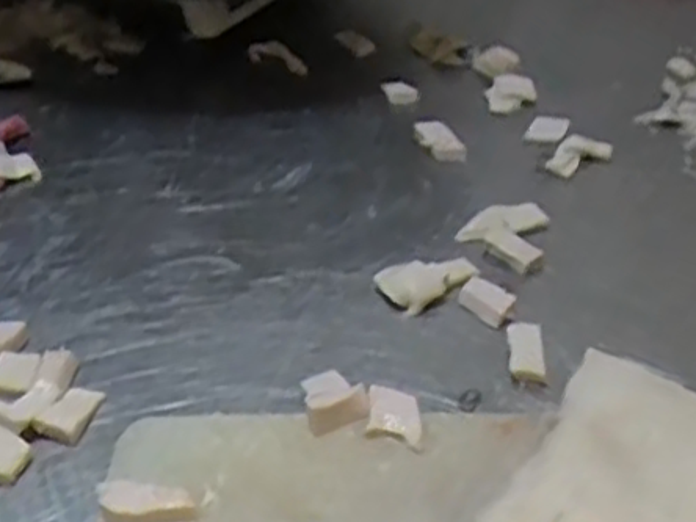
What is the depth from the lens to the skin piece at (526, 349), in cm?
67.7
